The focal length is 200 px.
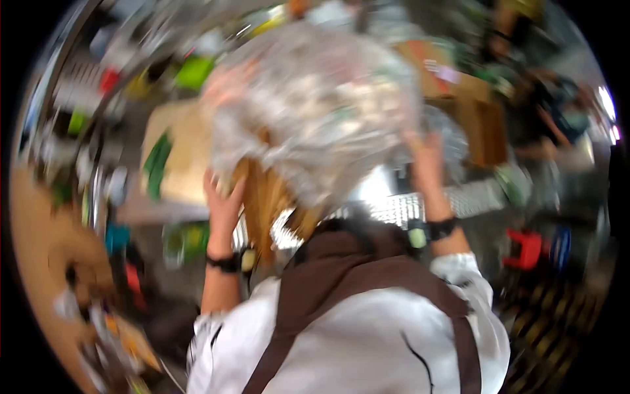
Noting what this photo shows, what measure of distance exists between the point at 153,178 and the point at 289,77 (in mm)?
631

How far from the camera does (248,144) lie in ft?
1.200

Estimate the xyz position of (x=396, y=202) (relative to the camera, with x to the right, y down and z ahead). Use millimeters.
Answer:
(527, 80, 1260)

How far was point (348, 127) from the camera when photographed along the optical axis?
33.6cm

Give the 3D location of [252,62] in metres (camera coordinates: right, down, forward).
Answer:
(-0.126, -0.253, 0.327)

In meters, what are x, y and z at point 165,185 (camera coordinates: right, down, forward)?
(-0.543, -0.019, 0.575)

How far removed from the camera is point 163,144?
0.558 meters

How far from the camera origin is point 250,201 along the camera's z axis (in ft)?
1.371

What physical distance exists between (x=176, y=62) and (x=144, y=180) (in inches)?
19.85

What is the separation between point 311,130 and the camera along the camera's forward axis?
1.135 ft

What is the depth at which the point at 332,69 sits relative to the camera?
32.5 centimetres

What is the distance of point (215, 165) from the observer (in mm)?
391

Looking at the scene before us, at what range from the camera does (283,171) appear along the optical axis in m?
0.378

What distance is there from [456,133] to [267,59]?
0.988 metres

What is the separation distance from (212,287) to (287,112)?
0.349m

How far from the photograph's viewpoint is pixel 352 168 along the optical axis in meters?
0.415

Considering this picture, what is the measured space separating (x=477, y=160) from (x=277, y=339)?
1698mm

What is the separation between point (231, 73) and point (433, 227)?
484 mm
